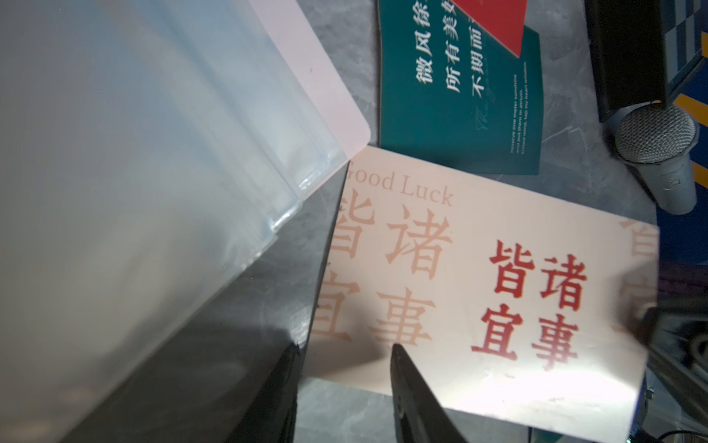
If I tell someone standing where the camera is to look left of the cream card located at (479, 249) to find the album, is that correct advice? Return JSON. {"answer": "yes"}
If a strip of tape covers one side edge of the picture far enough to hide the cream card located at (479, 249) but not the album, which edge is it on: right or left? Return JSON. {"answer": "right"}
